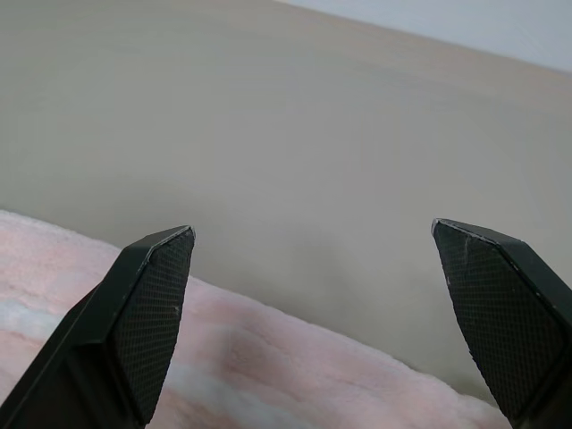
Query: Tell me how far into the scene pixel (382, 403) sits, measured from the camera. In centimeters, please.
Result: 12.0 cm.
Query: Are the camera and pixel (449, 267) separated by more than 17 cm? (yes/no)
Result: No.
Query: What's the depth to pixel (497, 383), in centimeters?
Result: 7.3 cm.
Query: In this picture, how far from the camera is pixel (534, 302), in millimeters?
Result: 63 mm.
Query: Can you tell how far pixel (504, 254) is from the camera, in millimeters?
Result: 73 mm.
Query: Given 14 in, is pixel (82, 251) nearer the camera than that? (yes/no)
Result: Yes.
